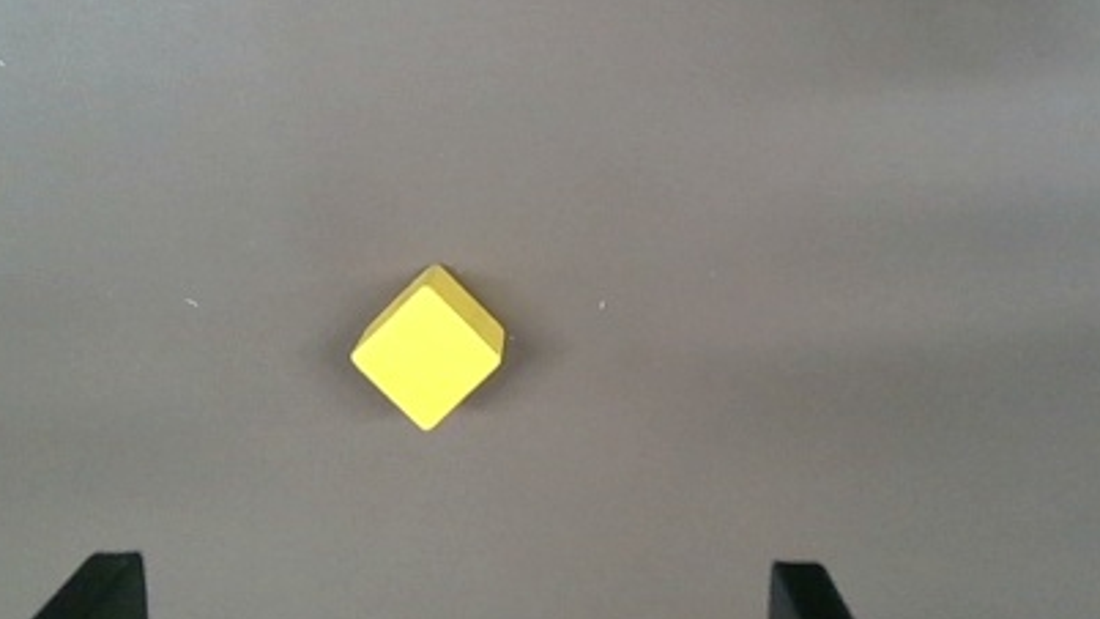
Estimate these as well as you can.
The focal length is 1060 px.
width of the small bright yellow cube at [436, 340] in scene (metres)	0.060
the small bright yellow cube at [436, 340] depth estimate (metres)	0.460
